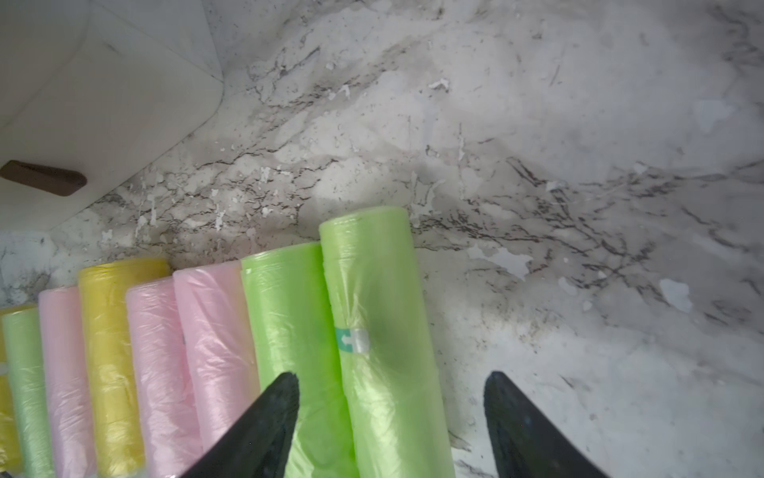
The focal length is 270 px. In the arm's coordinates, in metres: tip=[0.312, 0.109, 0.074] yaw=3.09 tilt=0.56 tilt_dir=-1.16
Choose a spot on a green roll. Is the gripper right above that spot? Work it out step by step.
Green roll: at (391, 384)
Going straight down, the gripper lands at: (401, 358)
Gap right in the picture ≈ -0.004 m
Gap up in the picture ≈ -0.010 m
Picture right, in the arm's axes = (cos(yaw), sin(yaw)) = (cos(3.09), sin(3.09)) = (-0.999, 0.052)
Picture up, in the arm's axes = (-sin(yaw), cos(yaw)) = (-0.052, -0.999)
Move = gap right * picture right + gap up * picture up = -0.004 * (-0.999, 0.052) + (-0.010) * (-0.052, -0.999) = (0.005, 0.010) m
Target = tip + move = (0.312, 0.109) + (0.005, 0.010) = (0.317, 0.119) m
Length of the move = sqrt(0.005^2 + 0.010^2) = 0.011 m
Lined up (within 0.02 m)? 0.011 < 0.02, so yes
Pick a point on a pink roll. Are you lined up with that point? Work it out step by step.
Pink roll: at (160, 362)
Going straight down, the gripper lands at: (401, 358)
Gap right in the picture ≈ -0.150 m
Gap up in the picture ≈ -0.020 m
Picture right, in the arm's axes = (cos(yaw), sin(yaw)) = (cos(3.09), sin(3.09)) = (-0.999, 0.052)
Picture up, in the arm's axes = (-sin(yaw), cos(yaw)) = (-0.052, -0.999)
Move = gap right * picture right + gap up * picture up = -0.150 * (-0.999, 0.052) + (-0.020) * (-0.052, -0.999) = (0.151, 0.012) m
Target = tip + move = (0.312, 0.109) + (0.151, 0.012) = (0.463, 0.121) m
Length of the move = sqrt(0.151^2 + 0.012^2) = 0.151 m
Lined up (within 0.02 m)? 0.151 >= 0.02, so no
